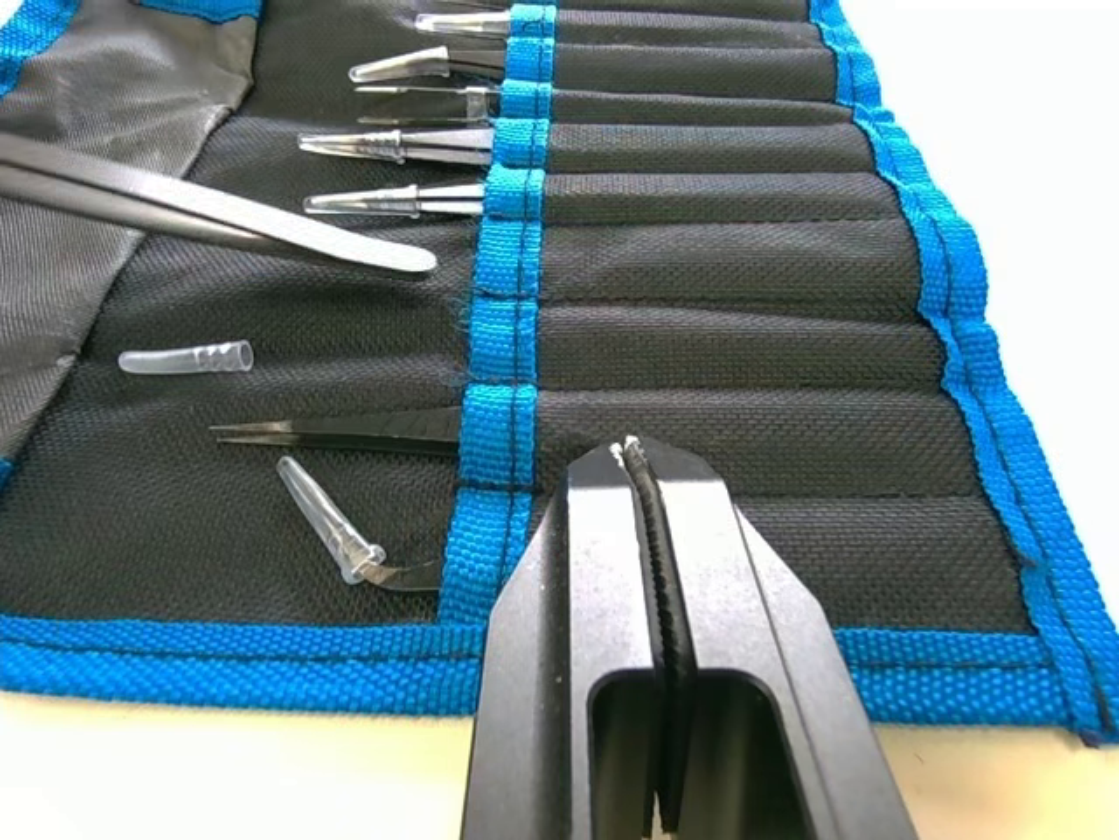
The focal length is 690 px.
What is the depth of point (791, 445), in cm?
11.0
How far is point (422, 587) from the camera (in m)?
0.098
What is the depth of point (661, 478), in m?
0.075
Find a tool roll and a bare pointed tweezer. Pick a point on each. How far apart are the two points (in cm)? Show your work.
Tool roll: pixel (717, 261), depth: about 13.1 cm
Bare pointed tweezer: pixel (425, 62), depth: about 16.8 cm
Offset across the image: about 8.6 cm
Depth offset = 16.8 - 13.1 = 3.7 cm
Straight-line distance = sqrt(offset across the image^2 + depth offset^2) = sqrt(8.6^2 + 3.7^2) = 9.4 cm
